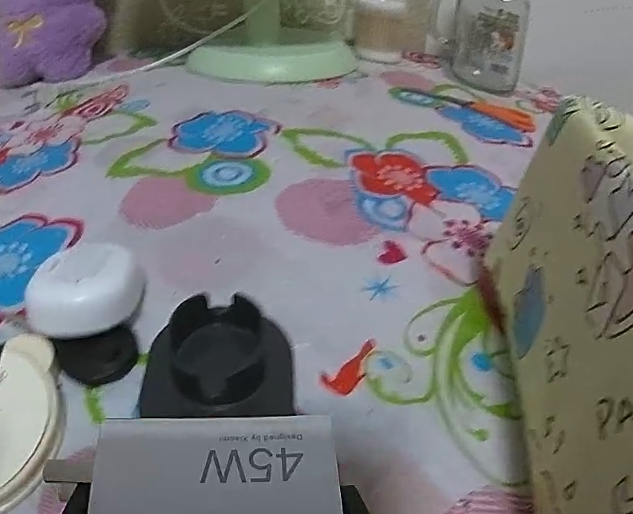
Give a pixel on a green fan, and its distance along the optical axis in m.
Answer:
[269, 57], 0.435 m

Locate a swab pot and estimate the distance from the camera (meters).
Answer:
(381, 25), 0.500 meters

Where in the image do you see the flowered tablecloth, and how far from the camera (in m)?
(301, 209), 0.260 m

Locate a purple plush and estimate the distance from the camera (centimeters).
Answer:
(49, 1), 41.8 centimeters

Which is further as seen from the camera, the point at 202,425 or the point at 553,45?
the point at 553,45

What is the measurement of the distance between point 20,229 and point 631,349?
0.910ft

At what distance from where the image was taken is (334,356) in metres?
0.182

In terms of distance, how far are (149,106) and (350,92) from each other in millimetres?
170

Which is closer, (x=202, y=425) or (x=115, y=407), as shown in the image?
(x=202, y=425)

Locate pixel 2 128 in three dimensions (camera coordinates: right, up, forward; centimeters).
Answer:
(-26.6, 13.1, 36.5)

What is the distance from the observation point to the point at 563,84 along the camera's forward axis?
0.614 meters

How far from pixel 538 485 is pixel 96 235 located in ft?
0.735

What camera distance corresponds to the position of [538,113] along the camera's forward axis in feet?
1.511

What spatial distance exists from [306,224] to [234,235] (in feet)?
0.121

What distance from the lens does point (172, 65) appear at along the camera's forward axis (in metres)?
0.483

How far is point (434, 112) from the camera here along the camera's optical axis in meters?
0.403

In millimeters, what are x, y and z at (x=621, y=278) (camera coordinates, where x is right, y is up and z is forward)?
(79, 0, 110)

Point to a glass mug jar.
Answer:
(488, 25)

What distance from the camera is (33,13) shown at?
41.7 centimetres

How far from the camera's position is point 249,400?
14.8 centimetres

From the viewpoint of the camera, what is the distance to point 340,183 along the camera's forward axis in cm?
28.6
